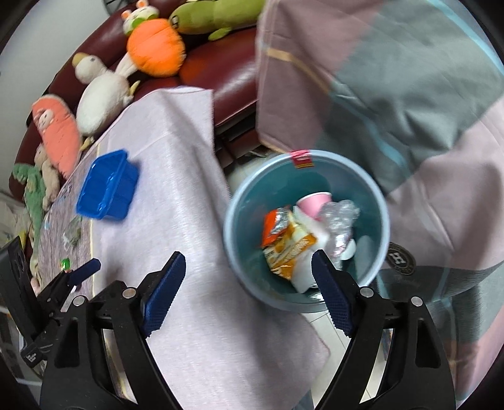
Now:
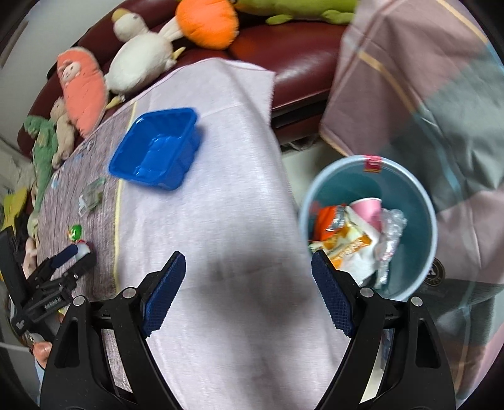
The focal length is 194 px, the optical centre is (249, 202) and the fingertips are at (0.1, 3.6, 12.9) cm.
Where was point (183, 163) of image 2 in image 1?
[124, 197]
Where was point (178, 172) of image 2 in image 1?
[121, 204]
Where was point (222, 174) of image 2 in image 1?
[151, 200]
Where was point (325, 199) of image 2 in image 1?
[269, 203]
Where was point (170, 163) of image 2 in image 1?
[110, 199]
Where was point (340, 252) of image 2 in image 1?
[286, 255]
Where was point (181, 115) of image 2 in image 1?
[118, 156]
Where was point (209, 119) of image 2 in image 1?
[144, 153]
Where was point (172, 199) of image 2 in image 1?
[122, 227]
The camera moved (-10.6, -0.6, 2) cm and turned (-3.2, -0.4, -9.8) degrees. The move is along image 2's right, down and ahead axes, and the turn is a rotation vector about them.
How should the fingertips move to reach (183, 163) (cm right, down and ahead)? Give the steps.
Match in image 1: (124, 197)
Lens distortion: too large to triangulate
Estimated depth ≈ 24.4 cm
Right of the camera ≈ -8.8 cm
Down from the camera ≈ -5.2 cm
From the fingertips = (right, down, depth) - fingertips = (-8.8, -5.2, 24.4) - (0.1, 3.6, 12.9) = (-8.9, -8.8, 11.5) cm
Would closing now pinch that exact spot? no
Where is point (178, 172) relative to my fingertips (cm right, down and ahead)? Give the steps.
Match in image 1: (121, 204)
Lens distortion: too large to triangulate
Estimated depth ≈ 23.7 cm
Right of the camera ≈ -9.2 cm
Down from the camera ≈ -4.0 cm
From the fingertips = (right, down, depth) - fingertips = (-9.2, -4.0, 23.7) - (0.1, 3.6, 12.9) = (-9.3, -7.6, 10.8) cm
Would closing now pinch that exact spot? no
